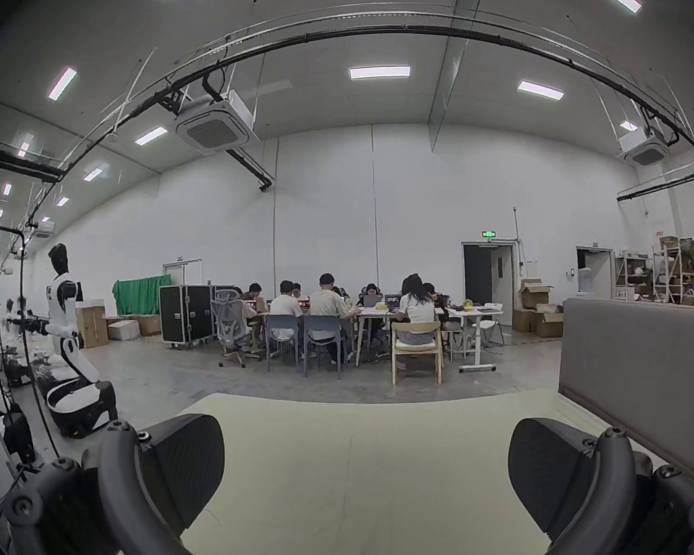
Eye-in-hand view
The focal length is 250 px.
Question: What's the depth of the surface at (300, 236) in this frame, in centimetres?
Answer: The camera is 629 centimetres from the surface at (300, 236).

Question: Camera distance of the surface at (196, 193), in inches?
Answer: 270 inches, roughly.

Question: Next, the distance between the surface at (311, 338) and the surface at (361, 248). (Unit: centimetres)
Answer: approx 340 centimetres

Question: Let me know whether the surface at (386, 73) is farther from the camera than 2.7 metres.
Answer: Yes

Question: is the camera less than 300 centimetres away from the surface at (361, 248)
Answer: No

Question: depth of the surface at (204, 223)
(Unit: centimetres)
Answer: The camera is 675 centimetres from the surface at (204, 223).

